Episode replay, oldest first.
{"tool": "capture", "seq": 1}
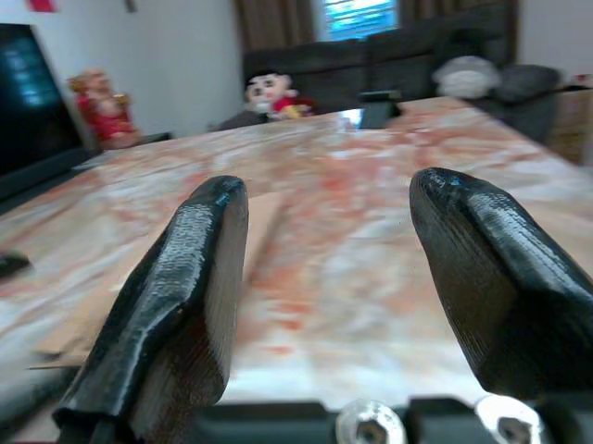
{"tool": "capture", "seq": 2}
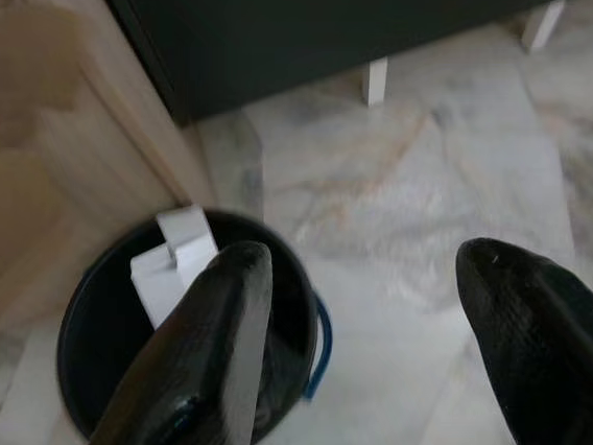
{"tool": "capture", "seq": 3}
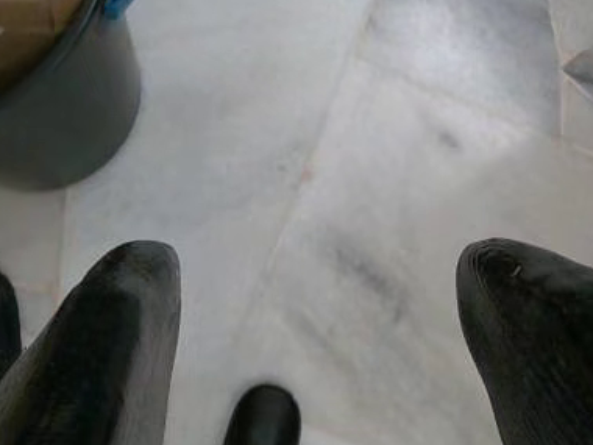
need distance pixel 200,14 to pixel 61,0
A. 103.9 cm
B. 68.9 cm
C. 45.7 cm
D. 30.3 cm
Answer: D
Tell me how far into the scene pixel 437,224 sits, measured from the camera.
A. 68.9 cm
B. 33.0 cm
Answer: A
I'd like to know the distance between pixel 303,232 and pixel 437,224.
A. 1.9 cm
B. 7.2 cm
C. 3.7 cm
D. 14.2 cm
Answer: D
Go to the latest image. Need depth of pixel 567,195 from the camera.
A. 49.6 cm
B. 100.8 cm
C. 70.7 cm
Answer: C
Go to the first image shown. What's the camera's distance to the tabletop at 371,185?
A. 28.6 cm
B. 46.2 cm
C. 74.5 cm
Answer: B
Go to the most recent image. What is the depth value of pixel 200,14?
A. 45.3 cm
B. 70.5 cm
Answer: B
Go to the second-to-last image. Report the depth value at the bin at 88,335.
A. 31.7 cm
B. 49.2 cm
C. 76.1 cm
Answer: B
